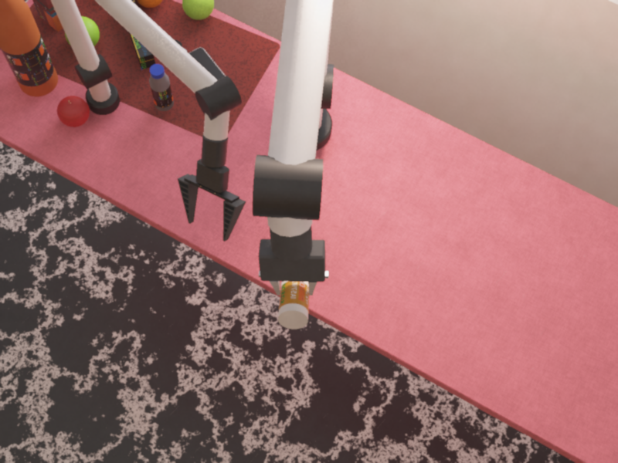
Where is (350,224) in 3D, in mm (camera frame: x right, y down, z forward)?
(89, -16, 1697)

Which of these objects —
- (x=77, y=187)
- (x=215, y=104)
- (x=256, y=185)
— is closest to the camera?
(x=256, y=185)

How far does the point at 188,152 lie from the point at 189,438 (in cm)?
91.0

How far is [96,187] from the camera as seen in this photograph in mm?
1709

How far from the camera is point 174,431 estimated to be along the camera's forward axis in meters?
2.248

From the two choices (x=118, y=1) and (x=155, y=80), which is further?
(x=155, y=80)

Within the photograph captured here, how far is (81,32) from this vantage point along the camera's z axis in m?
1.593

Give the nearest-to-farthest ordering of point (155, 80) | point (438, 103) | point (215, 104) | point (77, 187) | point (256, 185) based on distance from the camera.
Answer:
1. point (256, 185)
2. point (215, 104)
3. point (155, 80)
4. point (438, 103)
5. point (77, 187)

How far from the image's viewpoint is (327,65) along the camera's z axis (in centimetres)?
156.8

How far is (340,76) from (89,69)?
0.571 meters

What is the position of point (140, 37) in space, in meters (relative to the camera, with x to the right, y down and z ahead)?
(-0.291, -0.335, 1.361)

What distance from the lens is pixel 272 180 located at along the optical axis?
1146 millimetres

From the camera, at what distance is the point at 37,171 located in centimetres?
257.4

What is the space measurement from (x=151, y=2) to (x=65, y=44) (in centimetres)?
22.5

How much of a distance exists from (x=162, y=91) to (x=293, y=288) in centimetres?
62.6

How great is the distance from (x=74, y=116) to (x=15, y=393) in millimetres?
968

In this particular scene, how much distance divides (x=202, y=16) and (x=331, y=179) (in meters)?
0.515

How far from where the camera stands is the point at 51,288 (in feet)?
7.905

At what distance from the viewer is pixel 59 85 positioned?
1.813 m

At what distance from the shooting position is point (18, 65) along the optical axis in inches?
66.60

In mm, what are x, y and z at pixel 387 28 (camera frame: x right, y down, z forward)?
(211, -549, 2128)

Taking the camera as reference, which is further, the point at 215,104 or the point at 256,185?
the point at 215,104
